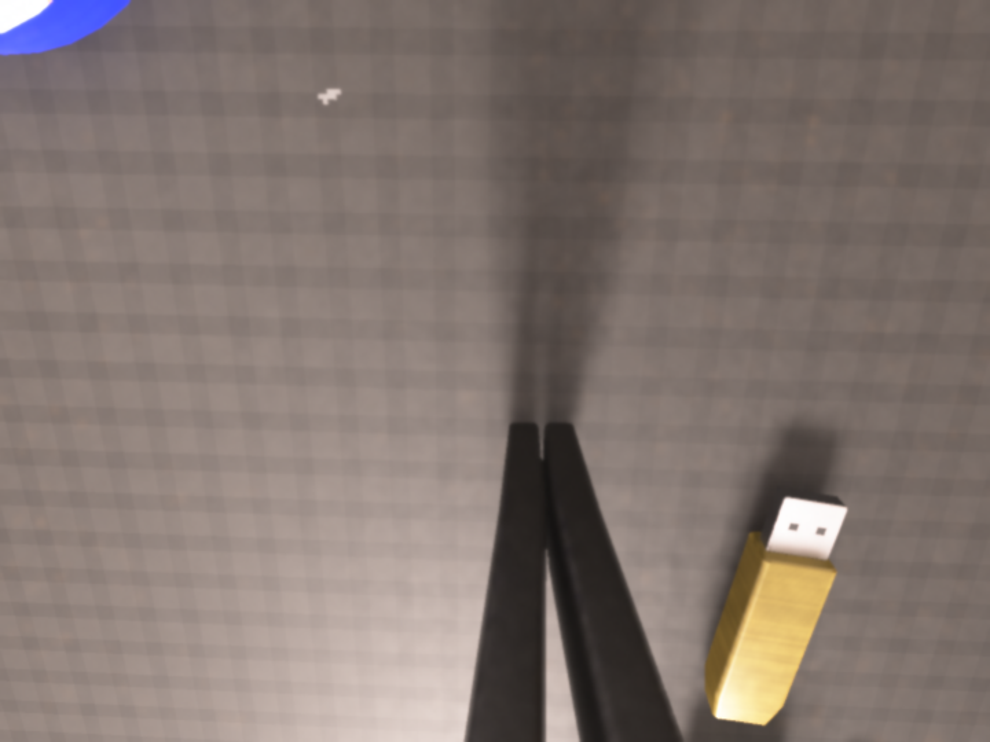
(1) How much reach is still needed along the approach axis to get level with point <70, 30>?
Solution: 2.0 cm
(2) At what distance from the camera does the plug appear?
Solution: 12.9 cm
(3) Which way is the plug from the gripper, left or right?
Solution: right
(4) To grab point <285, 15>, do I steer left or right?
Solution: left
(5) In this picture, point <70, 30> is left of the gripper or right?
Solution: left
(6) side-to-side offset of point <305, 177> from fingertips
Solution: 4.1 cm left
